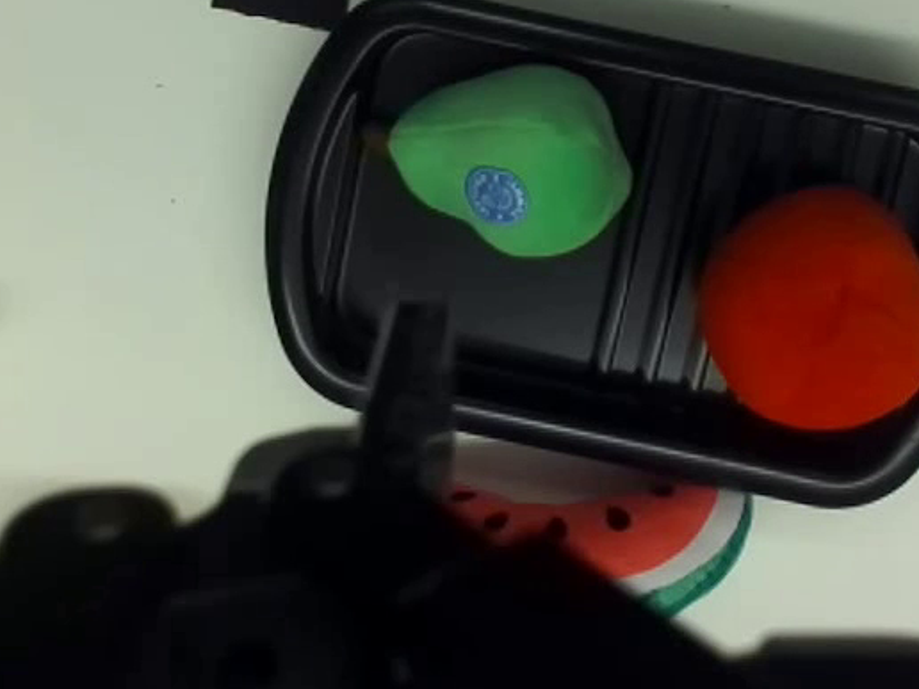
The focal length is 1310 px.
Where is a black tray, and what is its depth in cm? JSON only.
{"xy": [585, 374], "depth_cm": 49.2}
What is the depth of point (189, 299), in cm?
50.2
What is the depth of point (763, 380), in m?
0.432
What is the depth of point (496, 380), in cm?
48.4
